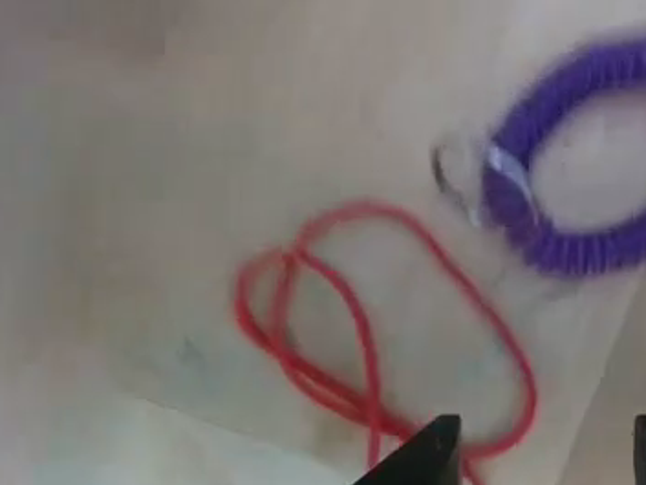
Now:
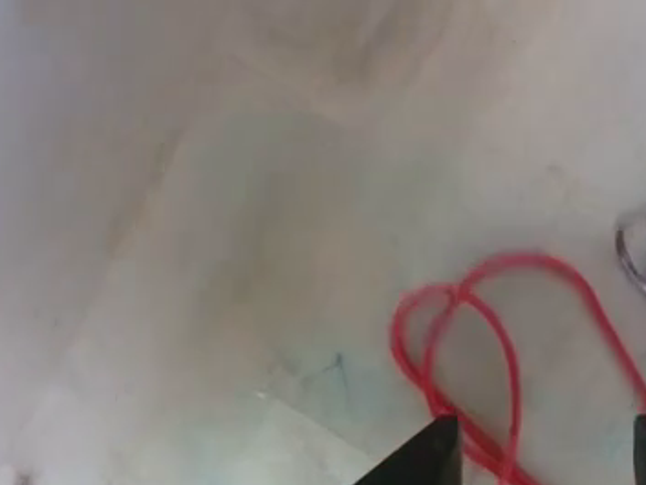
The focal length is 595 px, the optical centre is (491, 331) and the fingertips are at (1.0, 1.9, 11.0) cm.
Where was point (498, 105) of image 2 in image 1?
[296, 57]
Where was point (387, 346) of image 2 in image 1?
[234, 322]
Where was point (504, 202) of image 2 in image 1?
[322, 155]
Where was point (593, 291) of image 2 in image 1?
[426, 230]
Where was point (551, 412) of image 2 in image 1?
[409, 356]
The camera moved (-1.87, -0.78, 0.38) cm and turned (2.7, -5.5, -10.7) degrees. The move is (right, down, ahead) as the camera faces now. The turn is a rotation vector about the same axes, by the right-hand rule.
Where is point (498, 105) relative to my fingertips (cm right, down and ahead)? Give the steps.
In image 1: (296, 57)
Lens distortion: small
Corrected for the turn = (296, 57) rotated by (-2.7, 5.5, 10.7) degrees = (409, 71)
Shift in x = 409 - 498 = -89 px
Pixels from centre = 409 - 491 = -82 px
Depth = (focal length × move right - pixels from centre × move ahead) / shift = (595 × (-1.87) - (-82) × 0.38) / (-89) = (-1112.65 - (-31.16)) / (-89) = -1081.49 / (-89) = 12.2 cm
Right of the camera = (x - centre x) × depth / focal length = (498 - 491) × 12.2 / 595 = 0.1 cm
Down from the camera = (y - centre y) × depth / focal length = (105 - 331) × 12.2 / 595 = -4.6 cm
Offset = (right, down, depth) - fingertips = (0.1, -4.6, 12.2) - (1.0, 1.9, 11.0) = (-0.9, -6.5, 1.2) cm
Is that point where the fingertips would close? no
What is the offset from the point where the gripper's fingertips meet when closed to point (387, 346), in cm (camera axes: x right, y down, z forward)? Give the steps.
In image 1: (234, 322)
Lens distortion: small
Corrected for the turn = (234, 322) rotated by (-2.7, 5.5, 10.7) degrees = (303, 309)
Shift in x = 303 - 387 = -84 px
Pixels from centre = 303 - 491 = -188 px
Depth = (focal length × move right - pixels from centre × move ahead) / shift = (595 × (-1.87) - (-188) × 0.38) / (-84) = (-1112.65 - (-71.44)) / (-84) = -1041.21 / (-84) = 12.4 cm
Right of the camera = (x - centre x) × depth / focal length = (387 - 491) × 12.4 / 595 = -2.2 cm
Down from the camera = (y - centre y) × depth / focal length = (346 - 331) × 12.4 / 595 = 0.3 cm
Offset = (right, down, depth) - fingertips = (-2.2, 0.3, 12.4) - (1.0, 1.9, 11.0) = (-3.2, -1.6, 1.4) cm
Is that point where the fingertips would close? no
